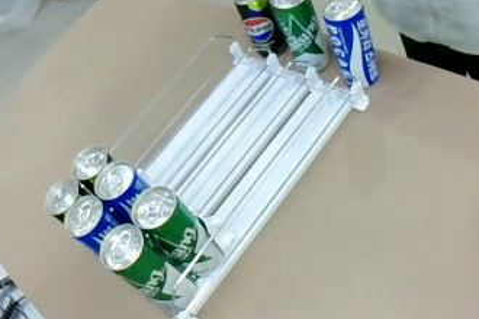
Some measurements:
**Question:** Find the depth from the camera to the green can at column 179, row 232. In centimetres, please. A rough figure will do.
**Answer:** I'd say 55 centimetres.

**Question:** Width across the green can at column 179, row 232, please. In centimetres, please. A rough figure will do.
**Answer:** I'd estimate 5 centimetres.

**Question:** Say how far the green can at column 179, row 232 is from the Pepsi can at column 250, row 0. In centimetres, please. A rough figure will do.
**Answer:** Looks like 36 centimetres.

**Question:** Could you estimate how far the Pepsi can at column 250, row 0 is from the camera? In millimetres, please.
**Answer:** 724 millimetres.

